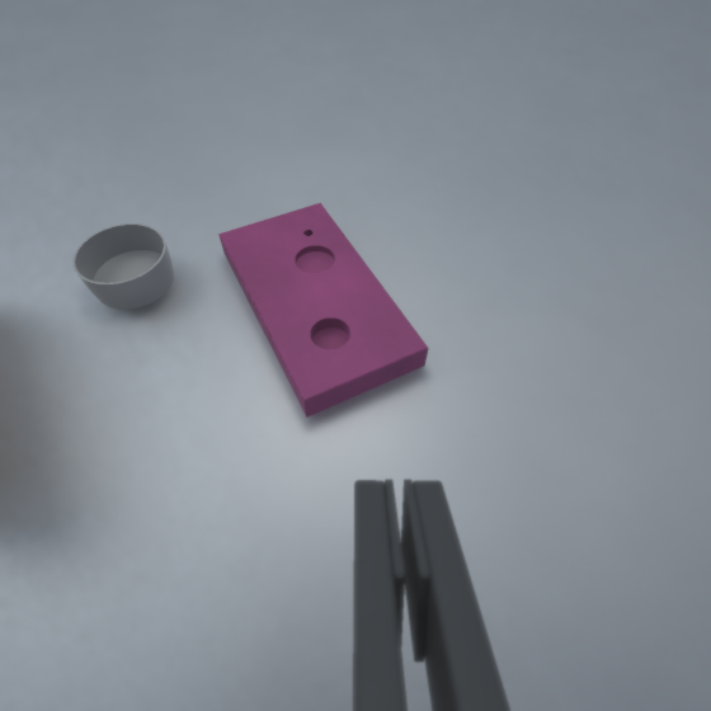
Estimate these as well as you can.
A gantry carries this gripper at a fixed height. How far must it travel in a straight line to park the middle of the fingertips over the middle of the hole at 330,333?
Roughly 4.3 in
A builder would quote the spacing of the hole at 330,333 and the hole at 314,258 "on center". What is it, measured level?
Roughly 2.1 in
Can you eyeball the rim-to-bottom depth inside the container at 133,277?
Roughly 0.7 in
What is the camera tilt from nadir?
Roughly 36°
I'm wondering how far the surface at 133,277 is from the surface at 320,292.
Roughly 4.3 in
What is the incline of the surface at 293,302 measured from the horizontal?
Roughly 0°
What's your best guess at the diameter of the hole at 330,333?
Roughly 0.8 in
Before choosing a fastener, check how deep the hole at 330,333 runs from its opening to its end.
Roughly 0.3 in
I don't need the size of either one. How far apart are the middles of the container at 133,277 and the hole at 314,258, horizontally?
Roughly 4.1 in
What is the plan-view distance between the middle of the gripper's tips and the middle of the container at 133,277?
Roughly 8.2 in
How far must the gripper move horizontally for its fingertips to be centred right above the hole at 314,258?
Roughly 6.4 in
